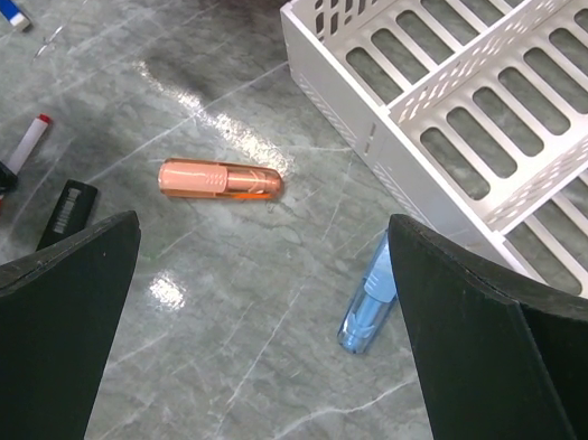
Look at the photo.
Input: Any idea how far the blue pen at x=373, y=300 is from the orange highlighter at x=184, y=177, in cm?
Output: 14.9 centimeters
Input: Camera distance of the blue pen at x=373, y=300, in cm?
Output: 27.4 centimeters
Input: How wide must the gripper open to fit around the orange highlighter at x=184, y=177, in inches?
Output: 1.0 inches
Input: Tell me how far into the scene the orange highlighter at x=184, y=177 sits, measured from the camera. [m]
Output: 0.304 meters
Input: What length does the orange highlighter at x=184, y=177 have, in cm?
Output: 8.7 centimeters
